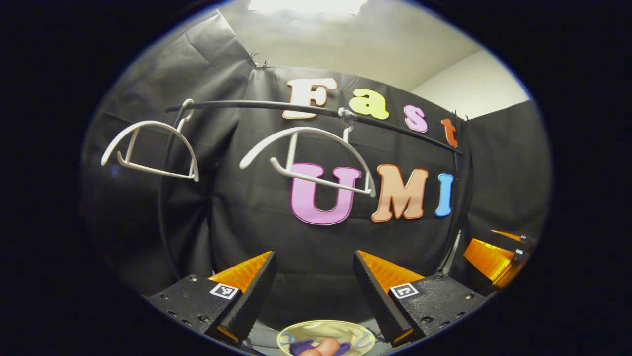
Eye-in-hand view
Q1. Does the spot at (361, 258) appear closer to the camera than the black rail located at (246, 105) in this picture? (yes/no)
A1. yes

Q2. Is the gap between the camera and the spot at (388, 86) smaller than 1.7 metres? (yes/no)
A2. yes

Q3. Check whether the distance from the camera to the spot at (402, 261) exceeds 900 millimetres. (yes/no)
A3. no

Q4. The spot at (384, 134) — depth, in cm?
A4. around 66.9 centimetres

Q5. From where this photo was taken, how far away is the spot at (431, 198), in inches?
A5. around 25.5 inches

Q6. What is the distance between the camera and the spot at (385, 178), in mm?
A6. around 629 millimetres

